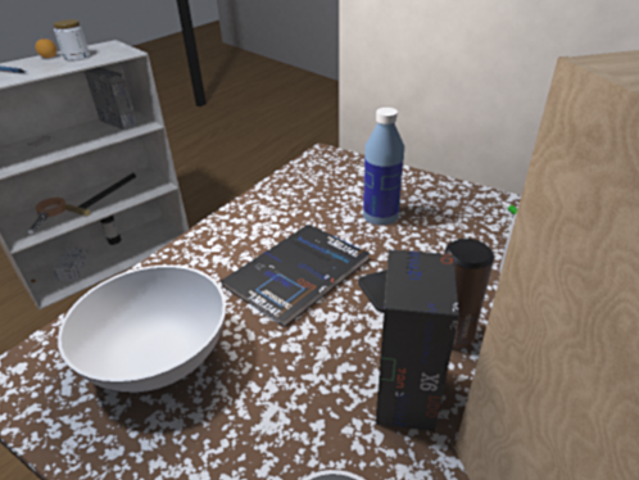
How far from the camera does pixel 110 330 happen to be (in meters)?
0.605

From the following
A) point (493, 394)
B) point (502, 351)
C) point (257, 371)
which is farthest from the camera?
point (257, 371)

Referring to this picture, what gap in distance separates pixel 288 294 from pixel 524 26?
0.609 m

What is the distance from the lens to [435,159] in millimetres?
1057

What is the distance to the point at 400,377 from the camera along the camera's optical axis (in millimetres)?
457

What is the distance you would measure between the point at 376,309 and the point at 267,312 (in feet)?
0.477

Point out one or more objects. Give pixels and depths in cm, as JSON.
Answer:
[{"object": "bottle", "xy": [383, 171], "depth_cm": 75.2}, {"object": "box", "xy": [416, 338], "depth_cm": 42.3}, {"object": "book", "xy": [295, 274], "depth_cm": 69.5}, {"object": "bowl", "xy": [143, 327], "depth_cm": 62.4}]

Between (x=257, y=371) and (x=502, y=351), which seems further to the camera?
(x=257, y=371)

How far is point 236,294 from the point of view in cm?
68.0

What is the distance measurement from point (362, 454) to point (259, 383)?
0.144m

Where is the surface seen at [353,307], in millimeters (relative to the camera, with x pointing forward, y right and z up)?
(654, 46, -92)

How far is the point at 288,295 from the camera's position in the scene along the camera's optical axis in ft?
2.159

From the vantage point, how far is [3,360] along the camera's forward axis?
23.43 inches

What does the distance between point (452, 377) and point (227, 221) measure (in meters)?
0.458

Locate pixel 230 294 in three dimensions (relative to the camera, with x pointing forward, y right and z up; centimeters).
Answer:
(68.2, -12.6, -7.8)

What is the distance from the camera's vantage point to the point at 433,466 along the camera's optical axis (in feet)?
1.539

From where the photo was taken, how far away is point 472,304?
54.3cm
